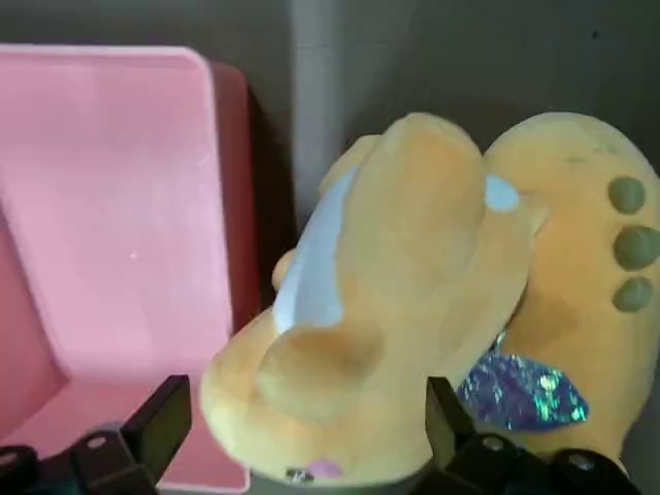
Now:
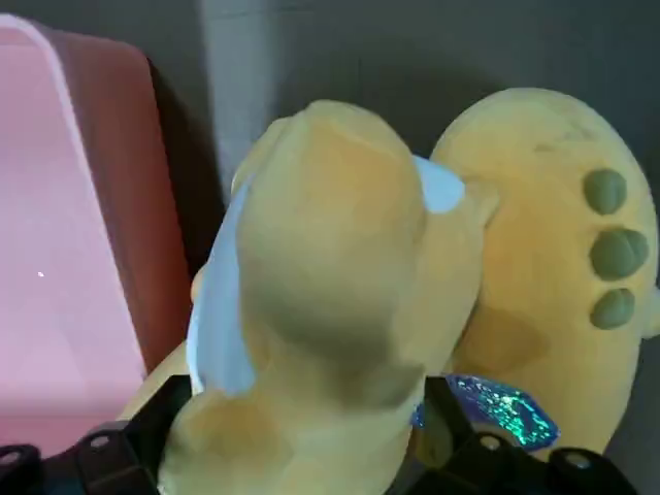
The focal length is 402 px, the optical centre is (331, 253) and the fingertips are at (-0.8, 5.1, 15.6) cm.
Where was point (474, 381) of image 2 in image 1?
[516, 360]
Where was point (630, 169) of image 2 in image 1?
[648, 178]
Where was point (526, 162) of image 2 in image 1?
[561, 170]
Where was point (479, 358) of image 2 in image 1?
[521, 338]
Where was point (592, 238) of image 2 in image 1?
[615, 233]
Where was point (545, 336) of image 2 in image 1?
[573, 315]
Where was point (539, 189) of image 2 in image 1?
[571, 192]
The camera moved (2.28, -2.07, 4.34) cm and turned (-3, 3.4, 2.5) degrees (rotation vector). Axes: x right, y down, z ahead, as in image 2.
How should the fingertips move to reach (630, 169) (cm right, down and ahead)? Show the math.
In image 1: (648, 178)
Lens distortion: small
With the camera's turn undone = (648, 178) rotated by (3, -3.4, -2.5) degrees = (611, 147)
Shift in y = 147 - 169 = -22 px
Pixels from centre = 147 - 253 = -106 px
Depth = (focal length * move down - pixels from centre * move ahead) / shift = (402 * (-2.07) - (-106) * 4.34) / (-22) = (-832.14 - (-460.04)) / (-22) = -372.1 / (-22) = 16.9 cm
Right of the camera = (x - centre x) * depth / focal length = (630 - 331) * 16.9 / 402 = 12.6 cm
Down from the camera = (y - centre y) * depth / focal length = (169 - 253) * 16.9 / 402 = -3.5 cm
From the fingertips = (right, down, depth) - fingertips = (12.6, -3.5, 16.9) - (-0.8, 5.1, 15.6) = (13.4, -8.6, 1.3) cm
If I closed now, would that point be between the fingertips? no
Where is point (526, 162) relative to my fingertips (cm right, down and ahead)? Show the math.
In image 1: (561, 170)
Lens distortion: small
With the camera's turn undone = (561, 170) rotated by (3, -3.4, -2.5) degrees = (529, 141)
Shift in y = 141 - 162 = -21 px
Pixels from centre = 141 - 253 = -112 px
Depth = (focal length * move down - pixels from centre * move ahead) / shift = (402 * (-2.07) - (-112) * 4.34) / (-21) = (-832.14 - (-486.08)) / (-21) = -346.06 / (-21) = 16.5 cm
Right of the camera = (x - centre x) * depth / focal length = (526 - 331) * 16.5 / 402 = 8.0 cm
Down from the camera = (y - centre y) * depth / focal length = (162 - 253) * 16.5 / 402 = -3.7 cm
From the fingertips = (right, down, depth) - fingertips = (8.0, -3.7, 16.5) - (-0.8, 5.1, 15.6) = (8.8, -8.8, 0.9) cm
If I closed now, would that point be between the fingertips? no
